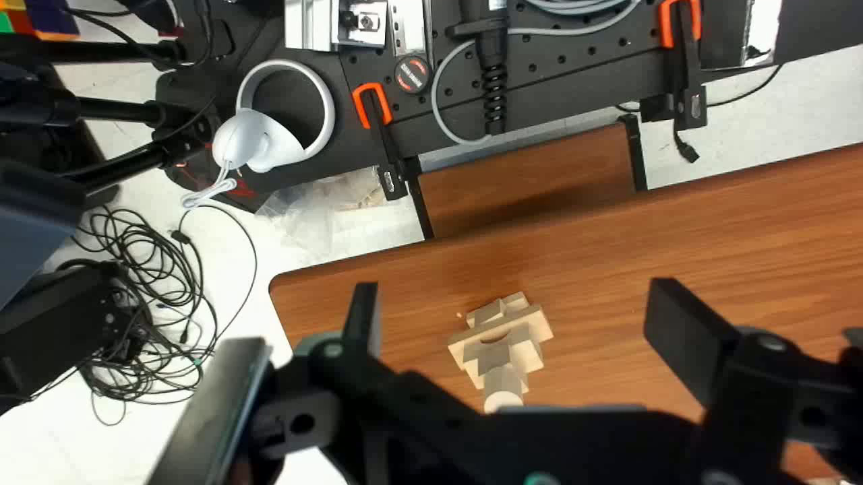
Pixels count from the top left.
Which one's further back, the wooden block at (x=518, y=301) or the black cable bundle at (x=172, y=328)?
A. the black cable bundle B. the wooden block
A.

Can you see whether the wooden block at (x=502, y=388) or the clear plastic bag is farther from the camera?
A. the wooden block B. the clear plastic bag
B.

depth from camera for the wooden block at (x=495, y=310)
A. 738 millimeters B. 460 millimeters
B.

